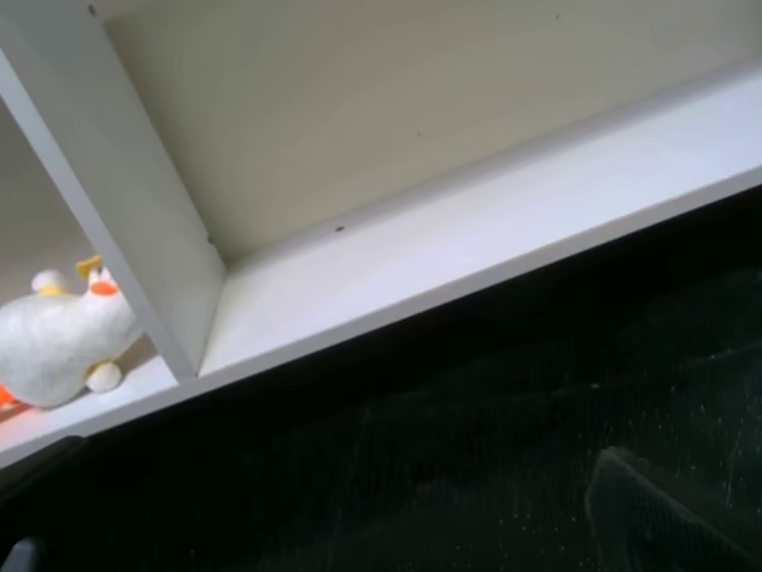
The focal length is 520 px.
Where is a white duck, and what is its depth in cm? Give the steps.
Pixel: (57, 332)
Opposite edges: (11, 302), (50, 406)
Apparent span = sqrt((50 - 11)**2 + (406 - 302)**2) = 111 px
Physical span ~ 7.5 cm
Depth = focal length * physical span / apparent span = 520 * 7.5 / 111 = 35.1 cm
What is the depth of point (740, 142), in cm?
32.8
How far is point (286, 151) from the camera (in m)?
0.446
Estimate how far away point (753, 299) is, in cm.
32.9
